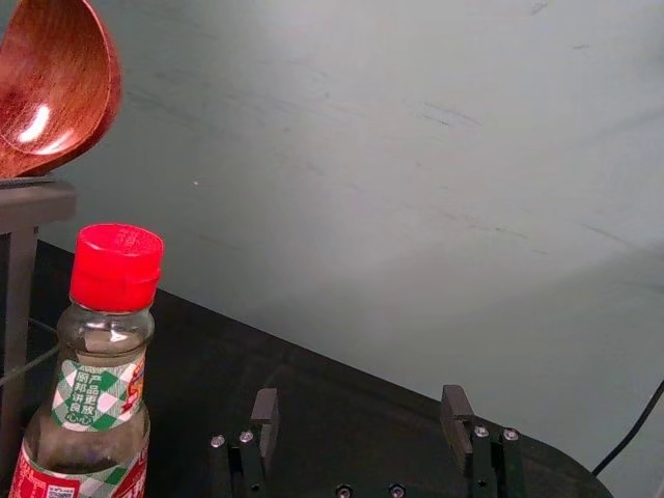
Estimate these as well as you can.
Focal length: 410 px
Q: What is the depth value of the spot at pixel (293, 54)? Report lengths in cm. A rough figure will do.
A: 63
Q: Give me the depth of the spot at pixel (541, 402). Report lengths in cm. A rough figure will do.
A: 73
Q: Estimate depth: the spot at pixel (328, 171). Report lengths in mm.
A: 676
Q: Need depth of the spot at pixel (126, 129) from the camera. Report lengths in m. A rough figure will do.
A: 0.72
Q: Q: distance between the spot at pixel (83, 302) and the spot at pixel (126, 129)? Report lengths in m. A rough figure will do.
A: 0.67
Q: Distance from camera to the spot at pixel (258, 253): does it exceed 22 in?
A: Yes.
